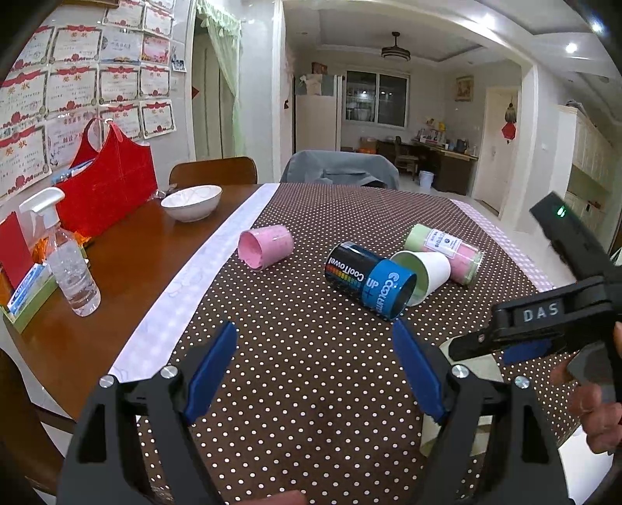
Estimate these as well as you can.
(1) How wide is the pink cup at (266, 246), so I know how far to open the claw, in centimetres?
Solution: 5.9cm.
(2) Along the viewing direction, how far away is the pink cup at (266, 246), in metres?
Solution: 0.346m.
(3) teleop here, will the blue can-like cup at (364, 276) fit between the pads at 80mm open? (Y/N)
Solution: Y.
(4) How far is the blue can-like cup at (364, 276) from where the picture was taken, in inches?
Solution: 11.0in.
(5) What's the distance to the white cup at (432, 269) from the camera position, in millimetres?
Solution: 280mm.
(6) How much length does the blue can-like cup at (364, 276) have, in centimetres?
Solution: 12.0cm.
